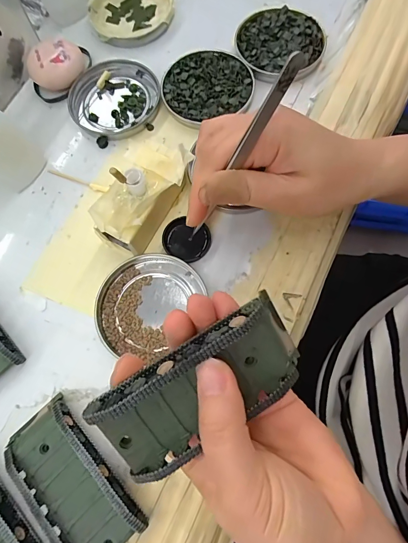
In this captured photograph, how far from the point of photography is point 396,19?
30.8cm

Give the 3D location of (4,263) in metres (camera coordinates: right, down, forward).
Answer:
(-0.157, -0.007, 0.262)

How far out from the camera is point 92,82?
307 millimetres

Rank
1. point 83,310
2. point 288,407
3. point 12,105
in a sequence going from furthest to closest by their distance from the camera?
point 12,105 → point 83,310 → point 288,407

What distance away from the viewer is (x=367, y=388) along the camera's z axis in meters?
0.290

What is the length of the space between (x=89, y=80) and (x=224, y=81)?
12.5 centimetres

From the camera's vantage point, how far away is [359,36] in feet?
0.983

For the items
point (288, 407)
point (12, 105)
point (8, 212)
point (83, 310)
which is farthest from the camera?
point (12, 105)

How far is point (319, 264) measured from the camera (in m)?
0.247

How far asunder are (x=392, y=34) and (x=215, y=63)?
0.544ft

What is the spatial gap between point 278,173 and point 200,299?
9.8 cm

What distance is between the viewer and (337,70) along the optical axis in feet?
0.957

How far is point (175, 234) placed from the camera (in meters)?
0.257

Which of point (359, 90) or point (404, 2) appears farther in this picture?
point (404, 2)

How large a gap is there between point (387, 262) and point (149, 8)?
39.7cm

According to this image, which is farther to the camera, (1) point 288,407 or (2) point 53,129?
(2) point 53,129

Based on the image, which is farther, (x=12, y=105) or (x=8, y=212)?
(x=12, y=105)

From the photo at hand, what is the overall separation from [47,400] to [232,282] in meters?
0.155

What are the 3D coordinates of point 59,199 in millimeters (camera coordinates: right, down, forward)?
(-120, -60, 275)

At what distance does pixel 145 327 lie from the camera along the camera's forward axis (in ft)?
0.787

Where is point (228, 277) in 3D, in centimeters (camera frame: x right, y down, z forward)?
(1.8, 0.4, 24.8)

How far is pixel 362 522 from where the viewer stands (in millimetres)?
154

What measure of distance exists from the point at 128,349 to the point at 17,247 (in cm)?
12.5
